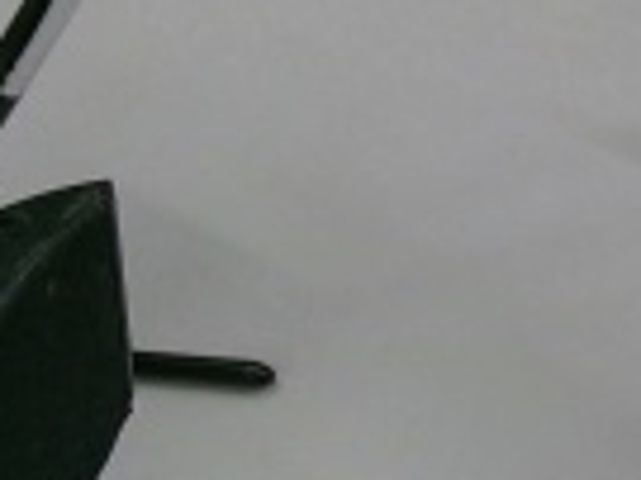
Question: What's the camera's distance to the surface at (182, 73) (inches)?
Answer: 15.1 in

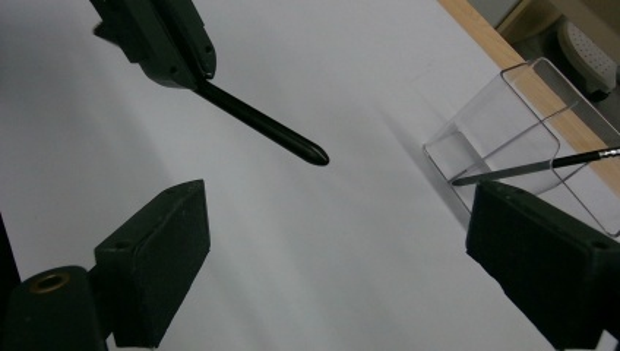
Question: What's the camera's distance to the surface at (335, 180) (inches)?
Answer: 10.5 in

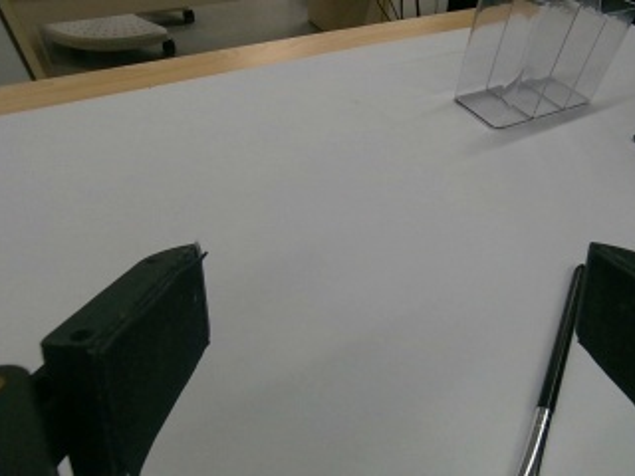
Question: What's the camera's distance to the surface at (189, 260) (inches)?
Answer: 3.5 in

